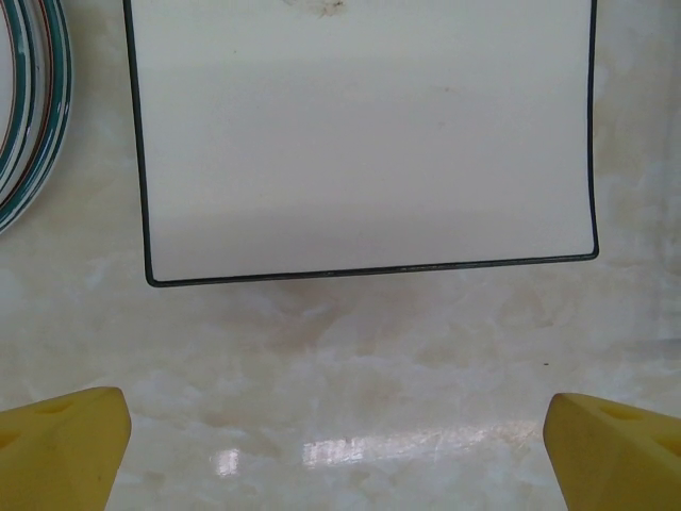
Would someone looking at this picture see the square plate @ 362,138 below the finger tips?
No.

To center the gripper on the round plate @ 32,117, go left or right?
Left.

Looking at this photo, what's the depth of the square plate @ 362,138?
About 7.6 inches.

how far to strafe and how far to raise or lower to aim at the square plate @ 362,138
Right 0.5 inches / up 1.4 inches.

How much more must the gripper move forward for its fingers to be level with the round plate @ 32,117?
About 4.5 inches.

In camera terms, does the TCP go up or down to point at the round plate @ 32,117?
Up.

